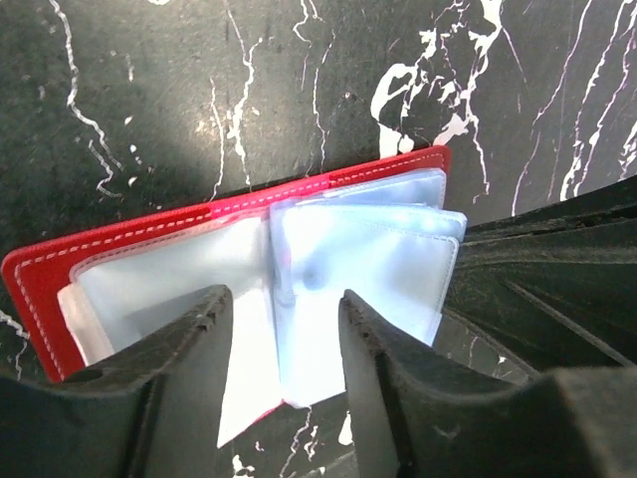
### Estimate depth: point (139, 133).
Depth: 11.3cm.

### Estimate depth: point (17, 126).
Depth: 9.7cm.

### Estimate depth: point (140, 37).
Depth: 10.3cm.

